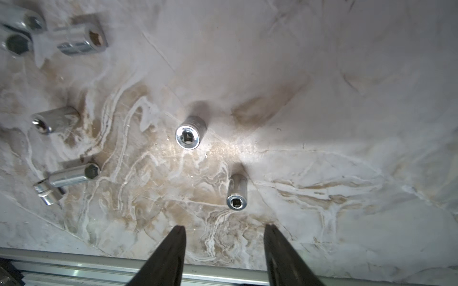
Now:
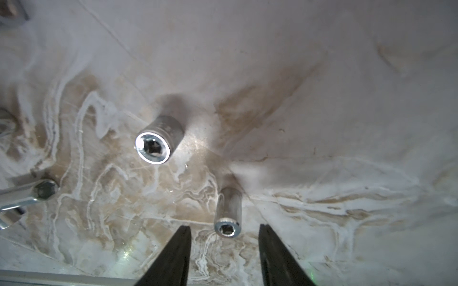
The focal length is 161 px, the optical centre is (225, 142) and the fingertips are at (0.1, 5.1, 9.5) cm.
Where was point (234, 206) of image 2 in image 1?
[242, 189]
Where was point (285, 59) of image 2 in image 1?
[282, 80]
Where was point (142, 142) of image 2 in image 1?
[181, 132]
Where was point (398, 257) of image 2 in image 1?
[373, 239]
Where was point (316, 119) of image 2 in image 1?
[304, 122]
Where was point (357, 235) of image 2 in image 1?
[339, 218]
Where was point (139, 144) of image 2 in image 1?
[179, 134]
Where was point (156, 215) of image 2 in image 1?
[176, 197]
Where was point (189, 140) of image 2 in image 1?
[210, 135]
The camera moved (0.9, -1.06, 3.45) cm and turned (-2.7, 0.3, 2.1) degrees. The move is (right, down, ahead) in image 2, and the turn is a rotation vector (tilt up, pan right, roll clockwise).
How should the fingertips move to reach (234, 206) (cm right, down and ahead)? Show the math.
Match in image 1: (242, 189)
Lens distortion: small
With the camera's turn undone = (242, 189) rotated by (2.7, -0.3, -2.1) degrees = (242, 180)
Parallax in y = 180 - 206 = -26 px
Pixels from centre = 180 - 142 = 38 px
Depth = (focal length * move down - pixels from centre * move ahead) / parallax = (161 * (-1.06) - 38 * 3.45) / (-26) = (-170.66 - 131.1) / (-26) = -301.76 / (-26) = 11.6 cm
Right of the camera ~ 0.6 cm
Down from the camera ~ 4.4 cm
From the fingertips = (right, down, depth) - fingertips = (0.6, 4.4, 11.6) - (0.1, 5.1, 9.5) = (0.5, -0.7, 2.1) cm
If I closed now, would that point be between the fingertips? no
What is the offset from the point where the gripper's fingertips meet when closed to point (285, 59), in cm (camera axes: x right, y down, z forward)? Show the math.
Match in image 1: (282, 80)
Lens distortion: small
With the camera's turn undone = (282, 80) rotated by (2.7, -0.3, -2.1) degrees = (280, 69)
Parallax in y = 69 - 59 = 10 px
Pixels from centre = 69 - 142 = -73 px
Depth = (focal length * move down - pixels from centre * move ahead) / parallax = (161 * (-1.06) - (-73) * 3.45) / 10 = (-170.66 - (-251.85)) / 10 = 81.19 / 10 = 8.1 cm
Right of the camera ~ 3.0 cm
Down from the camera ~ -3.9 cm
From the fingertips = (right, down, depth) - fingertips = (3.0, -3.9, 8.1) - (0.1, 5.1, 9.5) = (2.9, -9.0, -1.4) cm
If I closed now, would that point be between the fingertips? no
